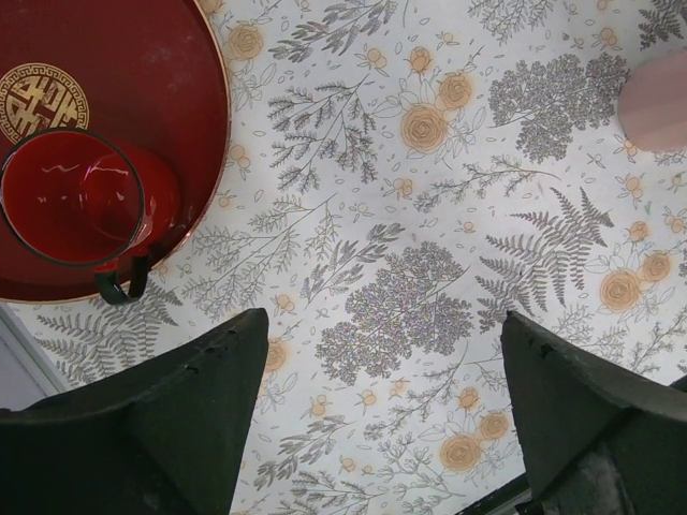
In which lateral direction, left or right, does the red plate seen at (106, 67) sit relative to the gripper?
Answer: Left, I think.
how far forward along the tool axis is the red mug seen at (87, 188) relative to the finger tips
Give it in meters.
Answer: The red mug seen at (87, 188) is 0.194 m ahead.
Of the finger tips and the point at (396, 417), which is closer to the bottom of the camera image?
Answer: The point at (396, 417) is closer to the bottom edge than the finger tips.
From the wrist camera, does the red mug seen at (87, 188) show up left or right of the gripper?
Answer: Left!
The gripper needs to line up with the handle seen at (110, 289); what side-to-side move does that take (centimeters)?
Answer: 18.5 cm to the left to line up with the handle seen at (110, 289).
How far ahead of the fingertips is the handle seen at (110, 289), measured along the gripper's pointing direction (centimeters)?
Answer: Estimated 10.2 cm.
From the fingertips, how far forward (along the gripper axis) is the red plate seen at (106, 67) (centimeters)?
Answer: About 26.7 cm along the axis.
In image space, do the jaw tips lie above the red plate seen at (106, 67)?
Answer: No.
